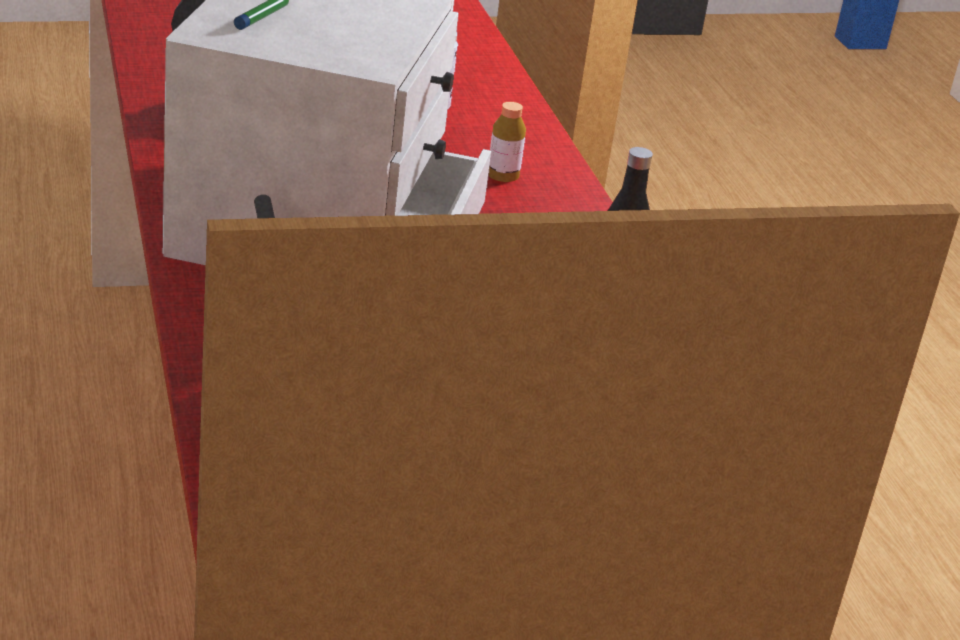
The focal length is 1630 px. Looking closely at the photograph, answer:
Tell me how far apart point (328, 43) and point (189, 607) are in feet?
3.59

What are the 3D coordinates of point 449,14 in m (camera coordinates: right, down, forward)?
(-0.042, -0.418, 2.235)

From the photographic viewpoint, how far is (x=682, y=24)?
16.996 ft

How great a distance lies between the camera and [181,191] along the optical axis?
2.12 m

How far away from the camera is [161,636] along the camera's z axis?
2.65 m

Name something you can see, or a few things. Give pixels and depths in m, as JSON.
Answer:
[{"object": "bottle", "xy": [507, 144], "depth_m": 2.442}]

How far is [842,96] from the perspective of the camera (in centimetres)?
492.6

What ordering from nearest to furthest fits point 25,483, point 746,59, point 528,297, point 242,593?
point 528,297
point 242,593
point 25,483
point 746,59

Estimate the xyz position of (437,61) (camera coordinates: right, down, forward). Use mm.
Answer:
(-56, -343, 2164)

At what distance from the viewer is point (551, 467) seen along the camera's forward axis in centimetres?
162.3

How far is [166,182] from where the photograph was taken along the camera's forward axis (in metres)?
2.11

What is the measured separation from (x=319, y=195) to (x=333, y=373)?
62.2cm

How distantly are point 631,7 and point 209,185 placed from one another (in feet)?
4.92

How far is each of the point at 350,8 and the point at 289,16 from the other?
9.2 cm

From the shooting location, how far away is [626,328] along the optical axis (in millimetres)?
1552

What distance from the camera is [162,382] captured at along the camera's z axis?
325.7cm

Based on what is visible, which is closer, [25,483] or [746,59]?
[25,483]

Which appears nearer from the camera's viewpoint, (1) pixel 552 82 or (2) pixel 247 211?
(2) pixel 247 211
